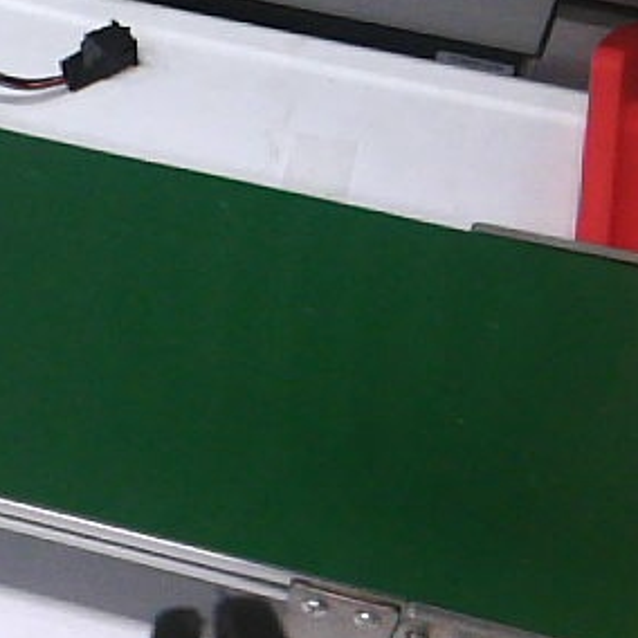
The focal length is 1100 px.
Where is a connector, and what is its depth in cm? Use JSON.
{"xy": [108, 50], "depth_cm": 54.0}
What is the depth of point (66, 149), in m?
0.416
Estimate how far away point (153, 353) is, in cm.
36.9
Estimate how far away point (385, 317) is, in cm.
38.0
